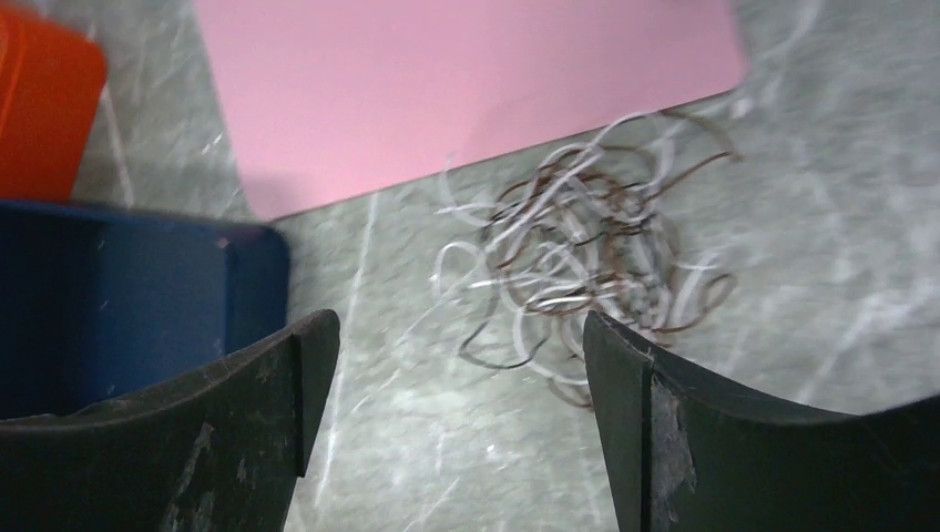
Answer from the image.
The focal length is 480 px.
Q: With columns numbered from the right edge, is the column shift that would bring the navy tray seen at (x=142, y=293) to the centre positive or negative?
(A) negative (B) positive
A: A
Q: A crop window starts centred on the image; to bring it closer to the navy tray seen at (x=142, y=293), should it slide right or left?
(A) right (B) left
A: B
